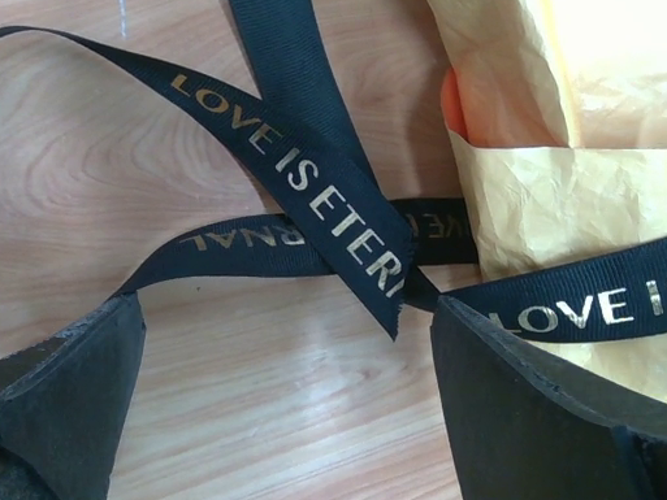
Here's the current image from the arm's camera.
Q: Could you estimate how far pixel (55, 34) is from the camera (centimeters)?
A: 15 centimeters
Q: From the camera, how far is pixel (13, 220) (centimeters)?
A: 15 centimeters
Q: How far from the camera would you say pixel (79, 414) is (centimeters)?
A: 10 centimeters
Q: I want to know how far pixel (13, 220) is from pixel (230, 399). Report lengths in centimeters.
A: 8 centimeters
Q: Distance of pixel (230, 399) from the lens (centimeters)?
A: 18 centimeters
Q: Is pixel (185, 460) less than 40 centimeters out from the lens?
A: yes
